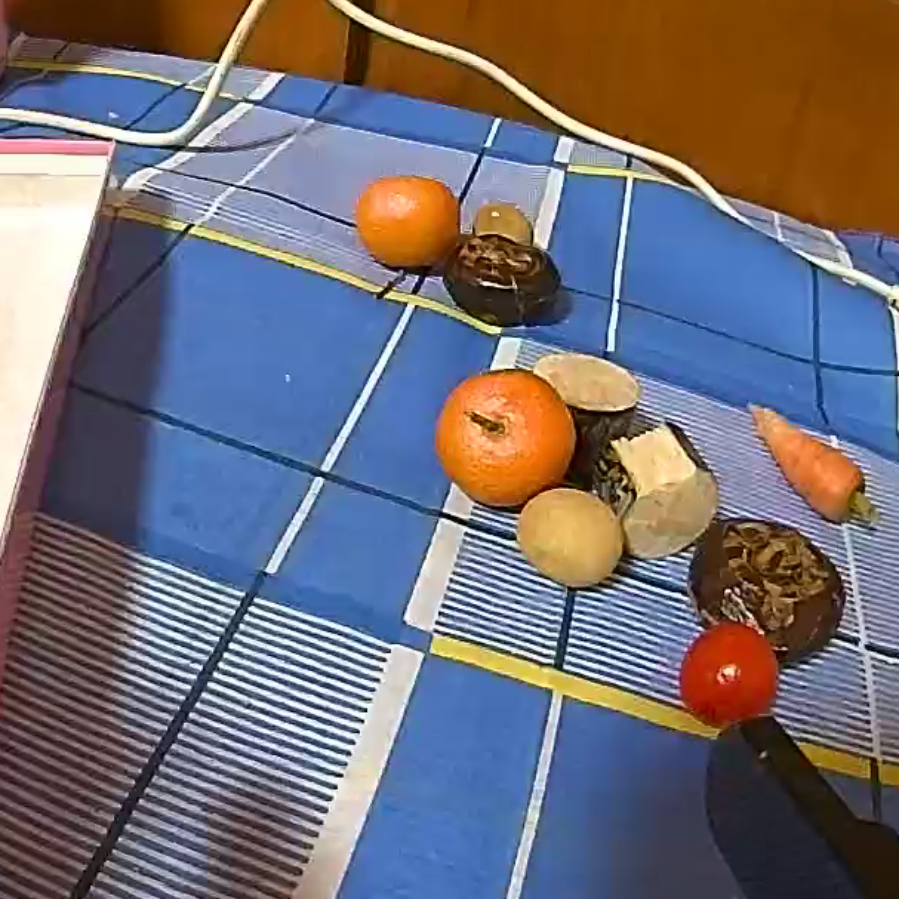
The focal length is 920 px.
In this picture, the small orange carrot is positioned, with respect to the pale yellow-green round fruit at (567, 529), to the right.
Relative to the pale yellow-green round fruit at (567, 529), the small red cherry tomato at (732, 670) is on the right in the image.
If the robot picked up the pale yellow-green round fruit at (567, 529), it would carry it to the dark wrinkled round fruit at (764, 576) by moving it to the right in the frame.
For the pale yellow-green round fruit at (567, 529) versus the small red cherry tomato at (732, 670) in the camera frame, the vertical direction is up.
the on-screen vertical direction for getting the small orange carrot to the small red cherry tomato at (732, 670) is down
